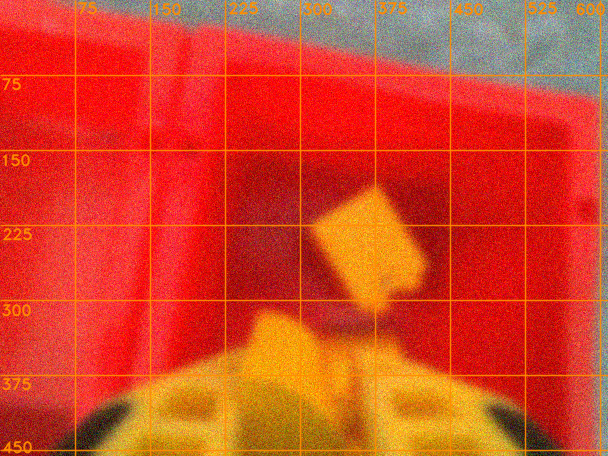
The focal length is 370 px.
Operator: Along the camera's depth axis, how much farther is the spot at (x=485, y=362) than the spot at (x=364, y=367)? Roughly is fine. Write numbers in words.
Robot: fifty-four millimetres
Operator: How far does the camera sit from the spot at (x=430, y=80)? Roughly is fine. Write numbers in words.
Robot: one hundred five millimetres
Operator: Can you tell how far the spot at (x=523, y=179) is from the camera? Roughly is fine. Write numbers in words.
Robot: one hundred twenty-one millimetres
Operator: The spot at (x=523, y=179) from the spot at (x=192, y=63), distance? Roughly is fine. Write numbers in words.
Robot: one hundred eight millimetres
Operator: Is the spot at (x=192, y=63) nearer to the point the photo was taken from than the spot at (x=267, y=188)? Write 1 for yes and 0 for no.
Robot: 1
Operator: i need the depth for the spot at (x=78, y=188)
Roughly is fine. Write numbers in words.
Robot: one hundred sixty-five millimetres
